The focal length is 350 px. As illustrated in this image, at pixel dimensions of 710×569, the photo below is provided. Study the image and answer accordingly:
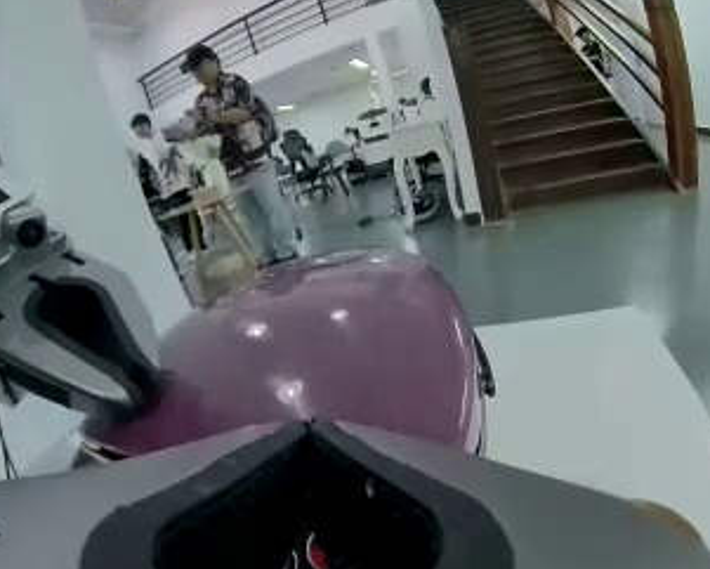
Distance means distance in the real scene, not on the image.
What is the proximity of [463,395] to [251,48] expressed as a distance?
7.47 metres

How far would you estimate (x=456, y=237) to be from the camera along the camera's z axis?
2.35m

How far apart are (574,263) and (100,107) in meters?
2.02

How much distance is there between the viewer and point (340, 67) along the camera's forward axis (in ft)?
19.60

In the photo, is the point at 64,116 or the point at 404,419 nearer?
the point at 404,419

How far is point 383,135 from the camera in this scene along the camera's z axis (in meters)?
5.31

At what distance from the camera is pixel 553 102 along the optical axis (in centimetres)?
272.6

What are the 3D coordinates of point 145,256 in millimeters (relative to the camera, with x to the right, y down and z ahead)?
(-557, -68, 845)

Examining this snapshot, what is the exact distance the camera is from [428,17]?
1863mm

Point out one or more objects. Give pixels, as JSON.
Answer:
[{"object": "lid", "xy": [314, 336]}]

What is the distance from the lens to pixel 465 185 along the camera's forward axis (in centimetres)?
236.1

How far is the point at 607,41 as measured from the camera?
236.2 centimetres

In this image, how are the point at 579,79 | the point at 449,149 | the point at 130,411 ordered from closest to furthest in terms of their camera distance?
the point at 130,411, the point at 449,149, the point at 579,79

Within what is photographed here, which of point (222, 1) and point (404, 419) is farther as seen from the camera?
point (222, 1)

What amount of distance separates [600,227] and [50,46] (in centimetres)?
253.6

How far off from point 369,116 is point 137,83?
5.10m

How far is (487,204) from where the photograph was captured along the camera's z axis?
7.602 ft

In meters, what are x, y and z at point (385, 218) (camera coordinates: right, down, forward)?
(0.289, -0.607, 3.252)
